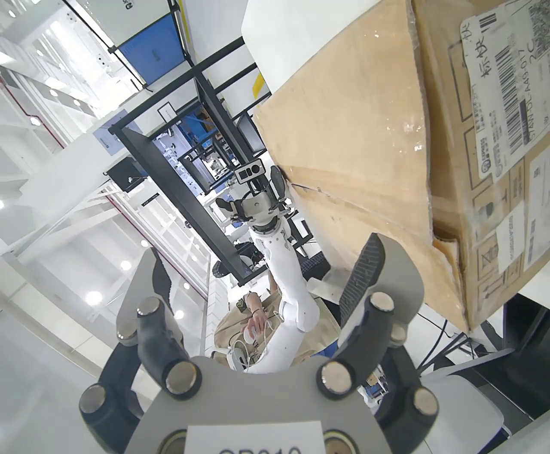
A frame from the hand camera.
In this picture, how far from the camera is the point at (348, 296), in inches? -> approximately 3.8 in
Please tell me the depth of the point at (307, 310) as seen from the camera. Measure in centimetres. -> approximately 59.5 cm
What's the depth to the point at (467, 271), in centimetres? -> approximately 12.7 cm
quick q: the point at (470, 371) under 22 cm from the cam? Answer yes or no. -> no
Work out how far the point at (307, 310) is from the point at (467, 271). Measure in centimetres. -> approximately 51.2 cm
